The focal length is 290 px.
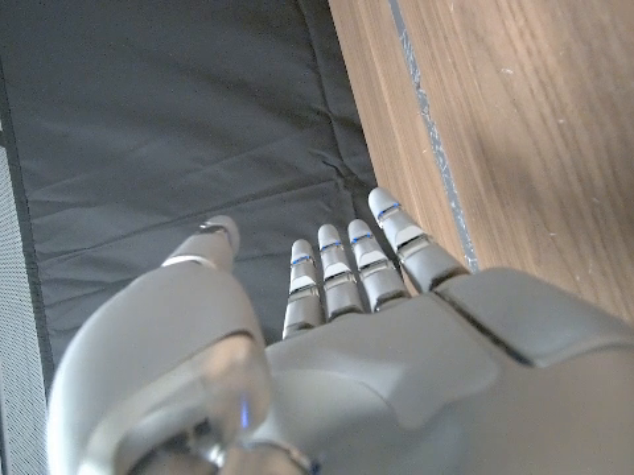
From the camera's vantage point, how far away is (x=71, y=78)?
0.646 metres

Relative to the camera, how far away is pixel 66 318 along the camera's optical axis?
2.036 feet

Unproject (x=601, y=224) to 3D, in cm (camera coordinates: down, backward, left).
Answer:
(-0.5, -13.6, -11.9)

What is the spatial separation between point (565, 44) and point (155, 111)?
2.251 feet

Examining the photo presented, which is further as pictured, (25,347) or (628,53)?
(25,347)

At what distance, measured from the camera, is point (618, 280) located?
0.441ft

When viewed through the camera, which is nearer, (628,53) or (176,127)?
(628,53)

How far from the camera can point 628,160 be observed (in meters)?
0.120

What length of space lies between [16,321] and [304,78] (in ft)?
4.947

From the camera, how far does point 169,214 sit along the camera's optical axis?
0.599 meters

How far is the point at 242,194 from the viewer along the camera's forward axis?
1.905ft

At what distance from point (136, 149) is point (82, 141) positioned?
0.147 meters

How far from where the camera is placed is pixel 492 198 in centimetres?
20.7

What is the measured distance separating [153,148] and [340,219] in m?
0.426

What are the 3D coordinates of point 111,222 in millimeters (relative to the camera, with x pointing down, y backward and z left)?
(-31, -616, 460)

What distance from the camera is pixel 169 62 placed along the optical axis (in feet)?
2.023

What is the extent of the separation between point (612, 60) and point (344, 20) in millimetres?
467

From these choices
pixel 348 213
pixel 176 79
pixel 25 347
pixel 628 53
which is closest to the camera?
pixel 628 53

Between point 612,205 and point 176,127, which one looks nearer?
point 612,205

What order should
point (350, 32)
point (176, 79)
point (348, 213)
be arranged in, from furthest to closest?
point (176, 79) > point (348, 213) > point (350, 32)

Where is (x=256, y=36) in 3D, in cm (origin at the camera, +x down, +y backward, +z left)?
(-37.5, -59.6, 12.4)

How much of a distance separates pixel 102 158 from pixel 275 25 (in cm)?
46.1

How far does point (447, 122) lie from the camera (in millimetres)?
242
